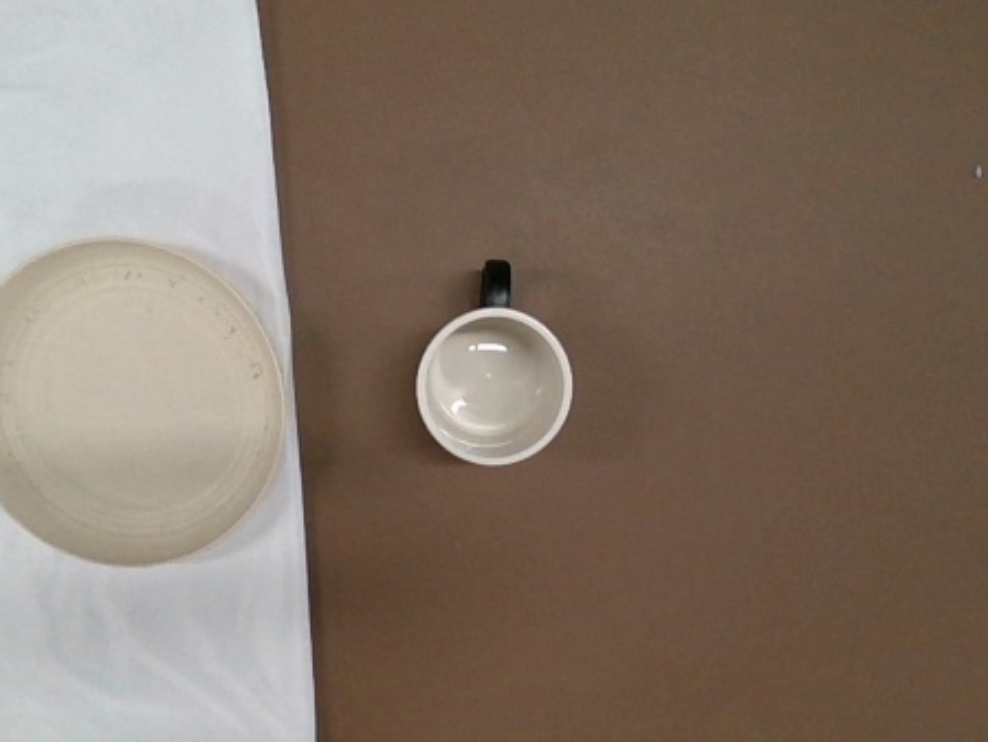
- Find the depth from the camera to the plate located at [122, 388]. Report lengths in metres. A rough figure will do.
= 0.60
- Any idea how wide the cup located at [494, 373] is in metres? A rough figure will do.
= 0.11
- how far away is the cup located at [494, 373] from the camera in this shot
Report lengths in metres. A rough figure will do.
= 0.60
